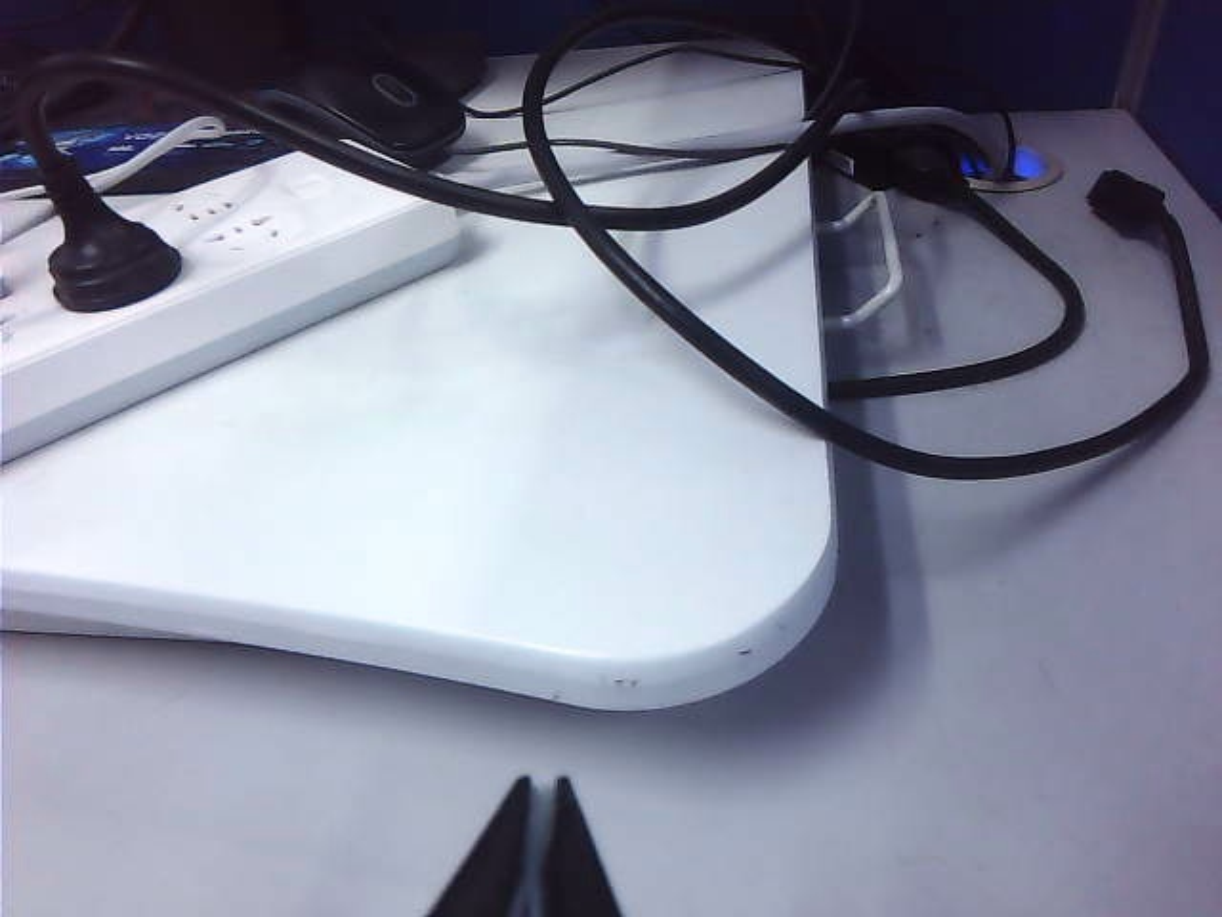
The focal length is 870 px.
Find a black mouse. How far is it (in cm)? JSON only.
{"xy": [409, 119], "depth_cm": 40.6}
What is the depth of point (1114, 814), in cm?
20.4
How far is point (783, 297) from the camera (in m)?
0.286
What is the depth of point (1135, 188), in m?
0.422
